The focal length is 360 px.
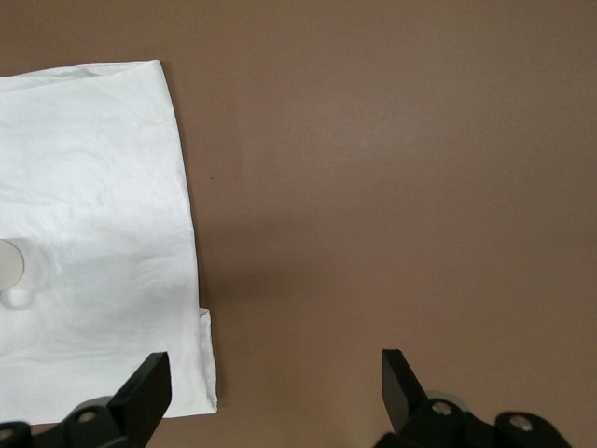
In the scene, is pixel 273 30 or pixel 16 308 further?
pixel 16 308

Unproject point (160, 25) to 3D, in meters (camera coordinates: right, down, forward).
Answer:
(-0.218, -0.311, 0.557)

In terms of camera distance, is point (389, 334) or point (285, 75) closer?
point (285, 75)

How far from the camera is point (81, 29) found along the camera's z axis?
0.562m

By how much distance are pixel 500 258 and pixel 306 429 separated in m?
0.458

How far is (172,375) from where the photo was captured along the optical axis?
2.029 feet

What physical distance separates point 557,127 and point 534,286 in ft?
0.853

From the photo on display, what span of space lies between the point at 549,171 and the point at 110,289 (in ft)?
2.462

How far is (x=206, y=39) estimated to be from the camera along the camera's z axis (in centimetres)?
55.9

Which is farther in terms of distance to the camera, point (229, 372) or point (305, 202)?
point (229, 372)

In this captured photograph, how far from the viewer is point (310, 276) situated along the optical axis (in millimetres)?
611

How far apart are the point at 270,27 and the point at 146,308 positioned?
0.498m

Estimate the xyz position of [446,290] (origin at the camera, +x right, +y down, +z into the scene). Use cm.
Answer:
(24.6, 11.0, 60.8)

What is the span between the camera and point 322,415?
65.1 cm

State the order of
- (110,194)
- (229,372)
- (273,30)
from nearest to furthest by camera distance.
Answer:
(273,30)
(110,194)
(229,372)

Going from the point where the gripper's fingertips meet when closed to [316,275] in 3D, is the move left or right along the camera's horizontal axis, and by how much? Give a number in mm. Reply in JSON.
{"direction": "right", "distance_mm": 38}

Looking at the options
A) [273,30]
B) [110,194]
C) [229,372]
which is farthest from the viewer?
[229,372]

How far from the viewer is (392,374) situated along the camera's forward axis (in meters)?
0.130

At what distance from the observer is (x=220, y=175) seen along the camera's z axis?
590 mm

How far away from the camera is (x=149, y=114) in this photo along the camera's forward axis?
56.7 centimetres

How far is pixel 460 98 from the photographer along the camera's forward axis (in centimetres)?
56.2

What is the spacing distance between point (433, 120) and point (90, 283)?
0.626 metres

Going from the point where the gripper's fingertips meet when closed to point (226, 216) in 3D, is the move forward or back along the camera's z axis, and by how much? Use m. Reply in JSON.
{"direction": "forward", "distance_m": 0.436}

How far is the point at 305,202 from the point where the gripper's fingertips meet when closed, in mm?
440

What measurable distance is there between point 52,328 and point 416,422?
2.302ft

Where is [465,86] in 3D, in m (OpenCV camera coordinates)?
(0.256, -0.217, 0.559)

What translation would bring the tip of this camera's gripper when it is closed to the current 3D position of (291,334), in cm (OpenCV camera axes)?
(-0.5, 13.0, 46.4)
